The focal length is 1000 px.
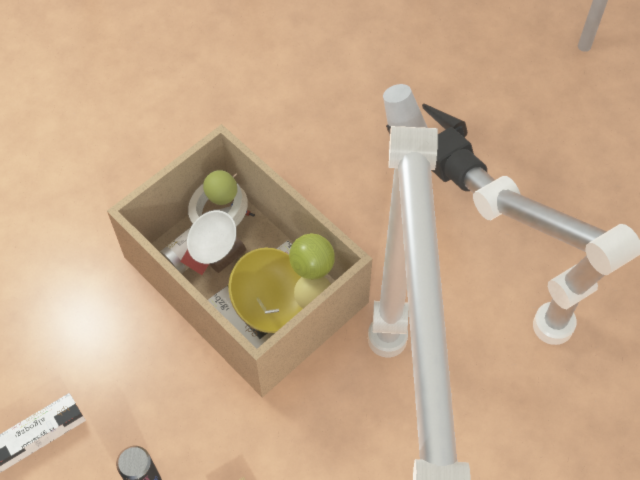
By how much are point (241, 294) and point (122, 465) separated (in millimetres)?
369

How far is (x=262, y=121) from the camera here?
2000 millimetres

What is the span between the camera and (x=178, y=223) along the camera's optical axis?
1.883 m

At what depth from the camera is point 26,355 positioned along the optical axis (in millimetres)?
1758

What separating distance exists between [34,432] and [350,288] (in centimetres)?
57.4

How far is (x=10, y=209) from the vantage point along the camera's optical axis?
1.903 meters

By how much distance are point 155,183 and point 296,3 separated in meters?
0.631

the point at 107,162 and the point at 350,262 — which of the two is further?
the point at 107,162

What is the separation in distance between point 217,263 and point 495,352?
1.706ft

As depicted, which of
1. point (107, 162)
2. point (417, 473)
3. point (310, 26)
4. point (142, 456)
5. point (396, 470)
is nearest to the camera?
point (417, 473)

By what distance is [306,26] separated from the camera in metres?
2.119

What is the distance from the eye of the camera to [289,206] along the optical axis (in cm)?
175.6

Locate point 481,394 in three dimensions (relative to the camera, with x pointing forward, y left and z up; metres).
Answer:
(1.718, -0.278, -0.266)

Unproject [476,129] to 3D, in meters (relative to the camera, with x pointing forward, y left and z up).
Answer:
(1.987, -0.311, 0.220)

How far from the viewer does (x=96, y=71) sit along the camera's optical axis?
6.768ft

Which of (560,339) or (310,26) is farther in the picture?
(310,26)

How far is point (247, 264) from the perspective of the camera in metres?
1.749
